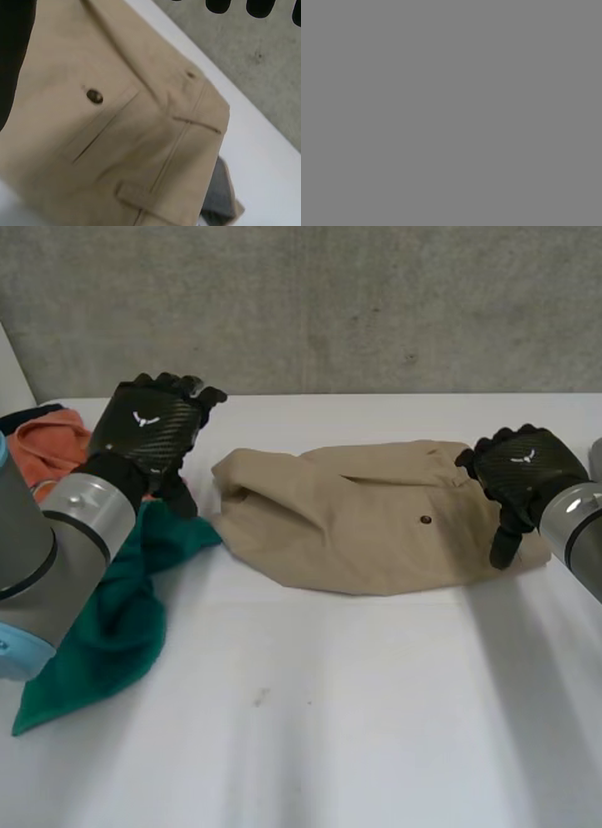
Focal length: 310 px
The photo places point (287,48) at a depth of 572 mm.
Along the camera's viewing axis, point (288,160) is 546 mm out.
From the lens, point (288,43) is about 568 mm away.
